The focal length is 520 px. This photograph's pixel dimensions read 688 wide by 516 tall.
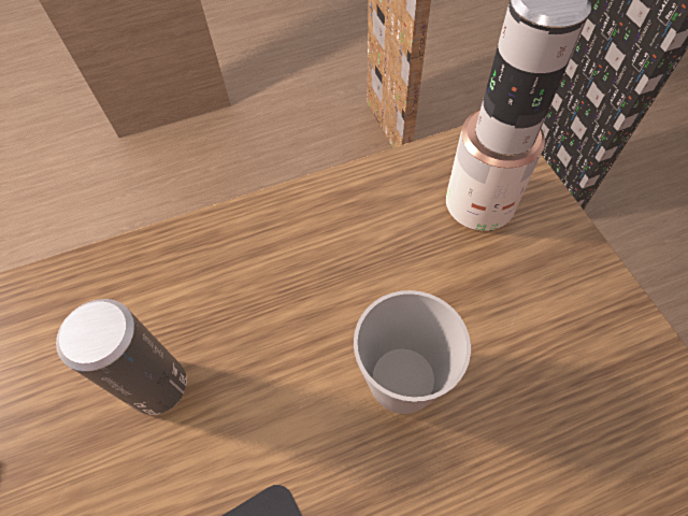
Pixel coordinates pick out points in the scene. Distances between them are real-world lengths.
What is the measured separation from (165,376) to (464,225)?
0.324m

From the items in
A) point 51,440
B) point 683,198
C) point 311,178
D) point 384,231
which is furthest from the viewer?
point 683,198

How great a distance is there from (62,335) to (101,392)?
5.42 inches

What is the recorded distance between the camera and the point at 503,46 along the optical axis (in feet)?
1.228

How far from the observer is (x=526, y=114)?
405 mm

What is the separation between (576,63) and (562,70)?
1.045m

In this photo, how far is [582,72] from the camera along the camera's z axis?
1.266m

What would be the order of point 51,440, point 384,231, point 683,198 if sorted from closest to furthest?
1. point 51,440
2. point 384,231
3. point 683,198

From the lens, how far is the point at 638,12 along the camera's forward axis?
105.7cm

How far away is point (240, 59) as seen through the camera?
1978 mm

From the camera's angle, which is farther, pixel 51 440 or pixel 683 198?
pixel 683 198

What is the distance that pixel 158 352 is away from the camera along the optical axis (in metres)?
0.404

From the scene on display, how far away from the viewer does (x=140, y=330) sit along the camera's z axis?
372mm

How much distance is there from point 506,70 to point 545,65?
0.028 m

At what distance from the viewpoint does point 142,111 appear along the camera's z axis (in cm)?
173.6

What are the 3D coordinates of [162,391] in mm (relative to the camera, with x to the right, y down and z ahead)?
(-149, 110, 426)

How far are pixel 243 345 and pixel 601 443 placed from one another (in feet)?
1.064

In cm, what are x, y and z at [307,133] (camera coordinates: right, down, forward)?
(-12.4, -42.6, 177.9)

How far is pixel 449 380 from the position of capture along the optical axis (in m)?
0.400

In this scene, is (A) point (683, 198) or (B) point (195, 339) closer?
(B) point (195, 339)

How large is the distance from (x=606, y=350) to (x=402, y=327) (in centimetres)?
19.4

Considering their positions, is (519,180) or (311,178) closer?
(519,180)

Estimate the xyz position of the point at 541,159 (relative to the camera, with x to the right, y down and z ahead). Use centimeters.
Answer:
(22.4, -11.2, 58.9)
